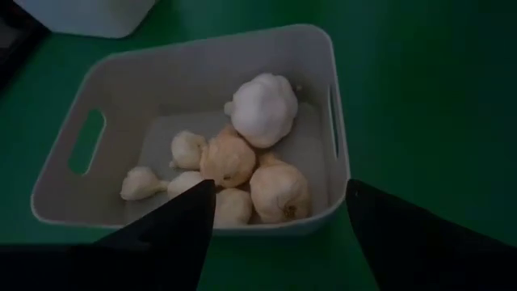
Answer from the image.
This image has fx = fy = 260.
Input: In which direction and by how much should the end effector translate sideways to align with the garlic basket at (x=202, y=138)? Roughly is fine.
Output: 64 mm left.
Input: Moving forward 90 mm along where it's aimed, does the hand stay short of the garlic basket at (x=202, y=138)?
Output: Yes.
